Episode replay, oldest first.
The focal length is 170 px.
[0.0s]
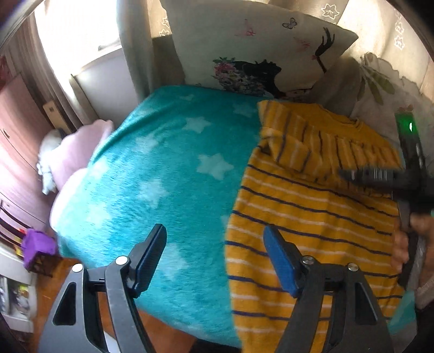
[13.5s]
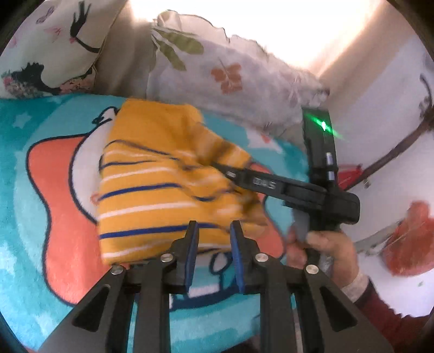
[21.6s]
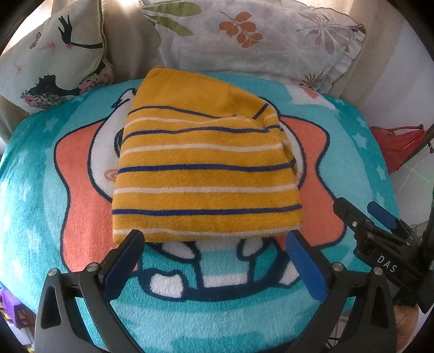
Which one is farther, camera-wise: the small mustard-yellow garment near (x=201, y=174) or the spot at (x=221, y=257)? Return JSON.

{"value": "spot at (x=221, y=257)"}

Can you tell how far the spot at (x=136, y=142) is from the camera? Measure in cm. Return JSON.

{"value_cm": 15.6}

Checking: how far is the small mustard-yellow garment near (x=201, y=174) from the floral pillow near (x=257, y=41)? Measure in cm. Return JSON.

{"value_cm": 28.0}

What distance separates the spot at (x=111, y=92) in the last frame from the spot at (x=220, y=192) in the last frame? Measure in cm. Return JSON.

{"value_cm": 32.3}

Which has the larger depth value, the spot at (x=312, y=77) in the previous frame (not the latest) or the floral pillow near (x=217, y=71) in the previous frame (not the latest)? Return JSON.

{"value": "spot at (x=312, y=77) in the previous frame (not the latest)"}

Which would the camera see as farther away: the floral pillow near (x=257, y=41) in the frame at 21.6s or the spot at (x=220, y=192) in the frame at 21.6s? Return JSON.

{"value": "floral pillow near (x=257, y=41) in the frame at 21.6s"}

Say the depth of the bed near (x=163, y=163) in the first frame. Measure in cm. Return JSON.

{"value_cm": 27.8}

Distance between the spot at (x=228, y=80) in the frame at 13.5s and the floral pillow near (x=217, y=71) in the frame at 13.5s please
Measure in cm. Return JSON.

{"value_cm": 3.7}

